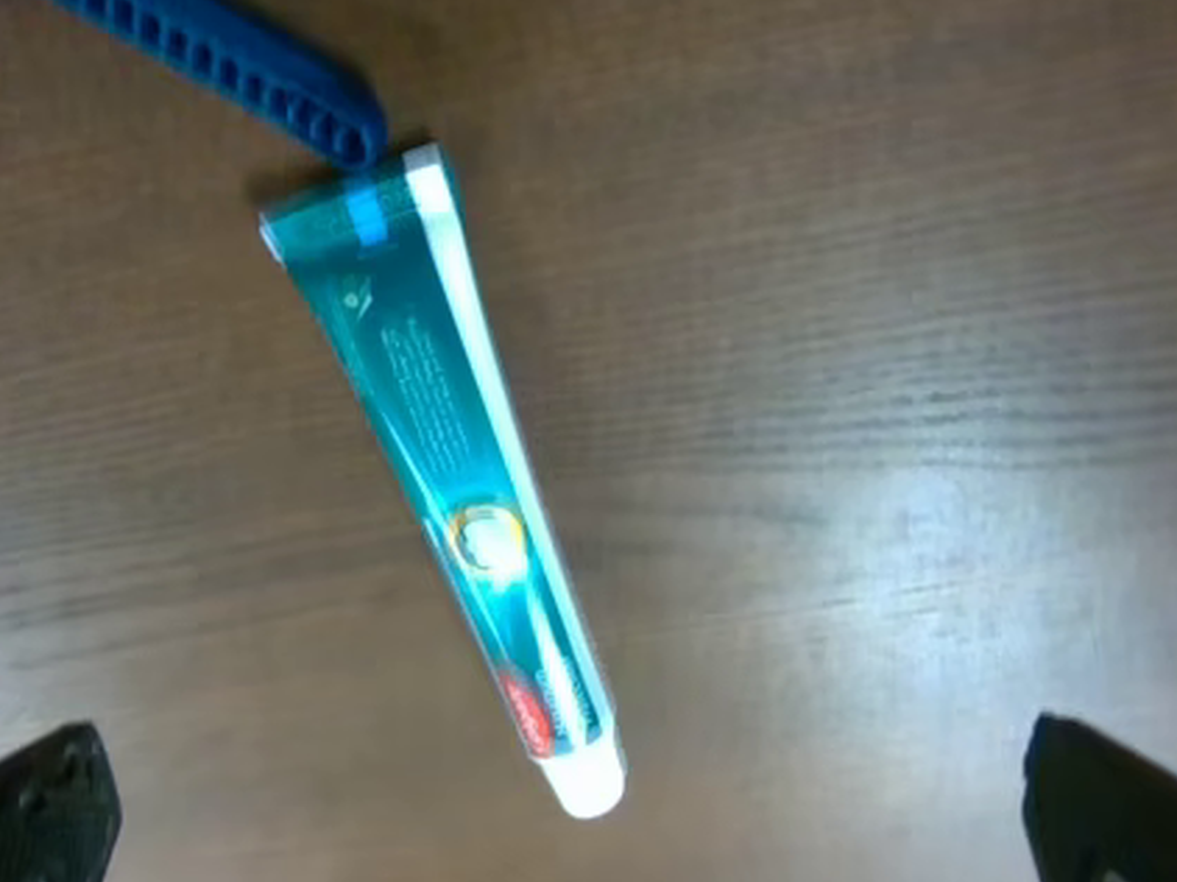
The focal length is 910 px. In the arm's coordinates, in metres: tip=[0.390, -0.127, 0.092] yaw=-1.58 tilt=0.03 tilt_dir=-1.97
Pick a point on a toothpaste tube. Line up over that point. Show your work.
Toothpaste tube: at (366, 235)
Spot straight below the gripper: (534, 407)
Gap right in the image: about -0.029 m
Gap up in the image: about 0.038 m
Image right, in the arm's axes = (cos(yaw), sin(yaw)) = (cos(-1.58), sin(-1.58)) = (-0.009, -1.000)
Image up, in the arm's axes = (-sin(yaw), cos(yaw)) = (1.000, -0.009)
Move = gap right * image right + gap up * image up = -0.029 * (-0.009, -1.000) + 0.038 * (1.000, -0.009) = (0.038, 0.029) m
New position = tip + move = (0.390, -0.127) + (0.038, 0.029) = (0.428, -0.098) m
Length of the move = sqrt(0.038^2 + 0.029^2) = 0.048 m
Lined up before moving (within 0.02 m)? 0.048 >= 0.02, so no
